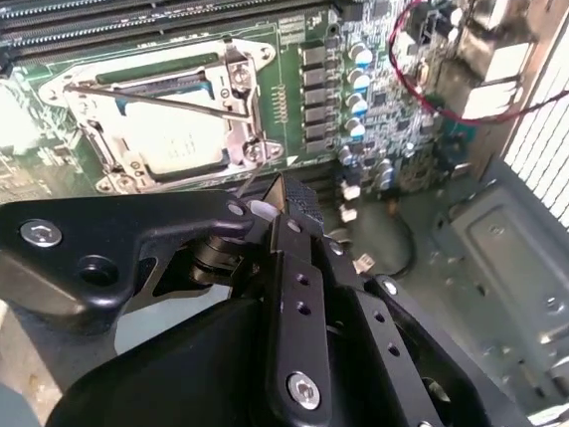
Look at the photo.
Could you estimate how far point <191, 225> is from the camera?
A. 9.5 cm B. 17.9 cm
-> A
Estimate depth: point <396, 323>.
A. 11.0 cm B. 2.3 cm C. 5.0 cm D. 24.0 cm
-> A
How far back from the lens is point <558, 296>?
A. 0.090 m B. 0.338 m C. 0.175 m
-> C
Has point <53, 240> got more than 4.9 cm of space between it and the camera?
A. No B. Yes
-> B
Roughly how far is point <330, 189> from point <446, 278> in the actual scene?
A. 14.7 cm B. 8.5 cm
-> B
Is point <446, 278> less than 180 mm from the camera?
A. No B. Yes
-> A
